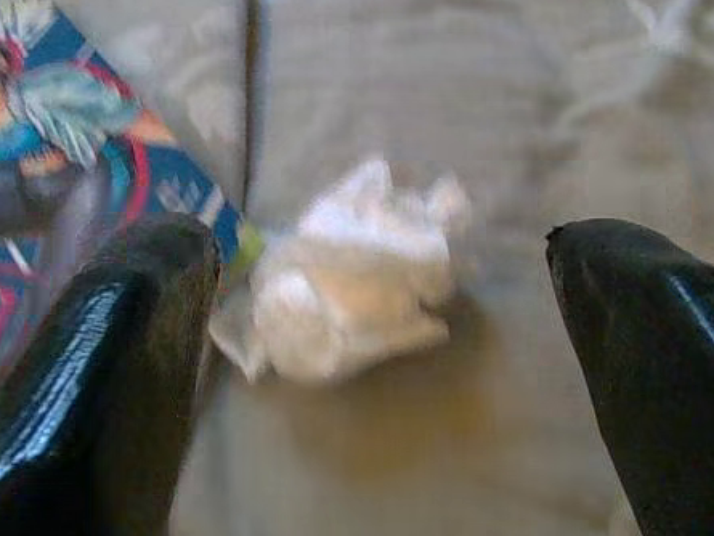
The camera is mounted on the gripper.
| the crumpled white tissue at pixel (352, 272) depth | 19.9 centimeters |
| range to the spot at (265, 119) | 28.2 centimeters |
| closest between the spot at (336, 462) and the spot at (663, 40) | the spot at (336, 462) |
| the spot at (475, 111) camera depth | 27.5 centimeters |
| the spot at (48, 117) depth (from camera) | 27.8 centimeters |
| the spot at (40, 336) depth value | 6.4 centimeters |
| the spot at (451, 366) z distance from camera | 21.6 centimeters |
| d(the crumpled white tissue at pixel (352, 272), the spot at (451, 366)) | 4.9 centimeters |
